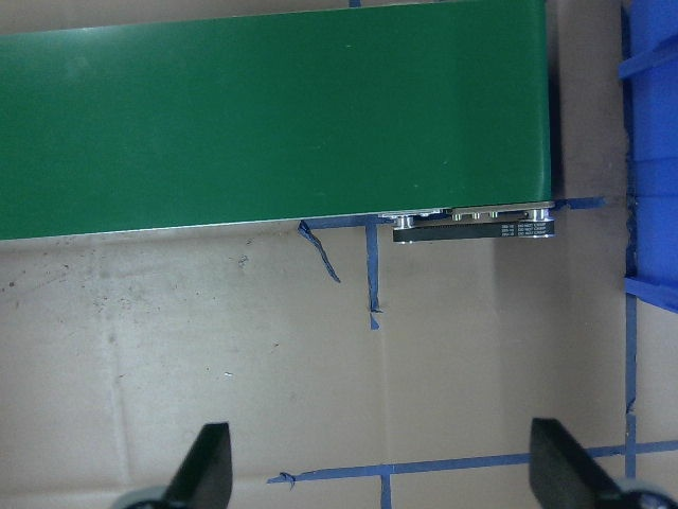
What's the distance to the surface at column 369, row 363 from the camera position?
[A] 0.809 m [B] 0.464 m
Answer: B
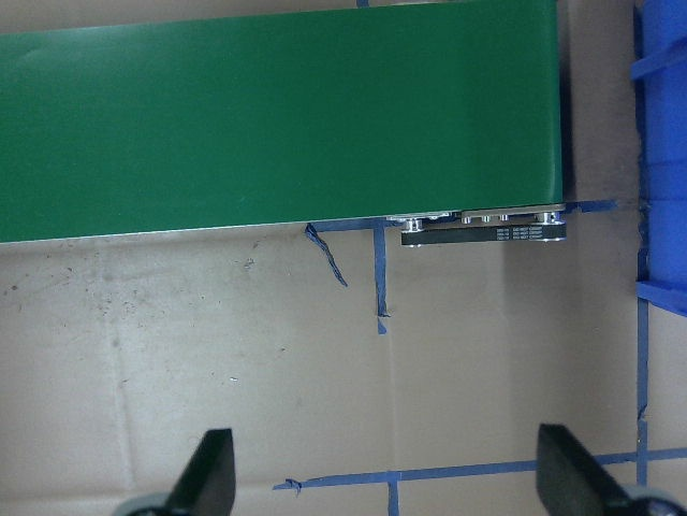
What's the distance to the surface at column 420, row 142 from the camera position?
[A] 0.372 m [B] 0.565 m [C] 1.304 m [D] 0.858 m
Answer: A
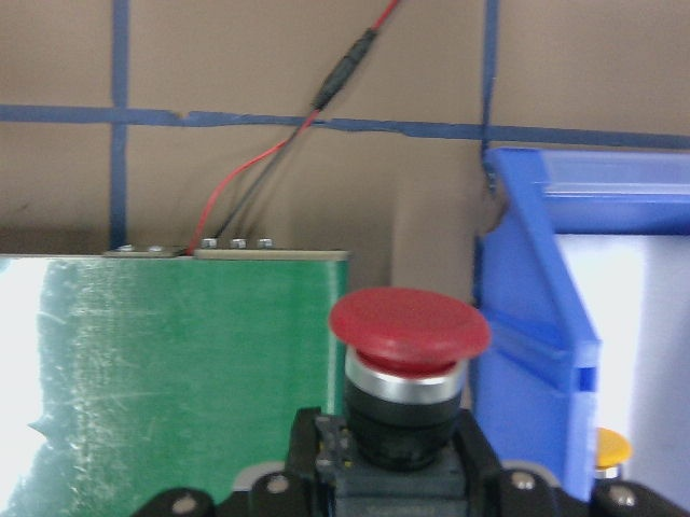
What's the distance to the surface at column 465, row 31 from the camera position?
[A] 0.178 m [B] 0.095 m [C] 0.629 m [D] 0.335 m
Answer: D
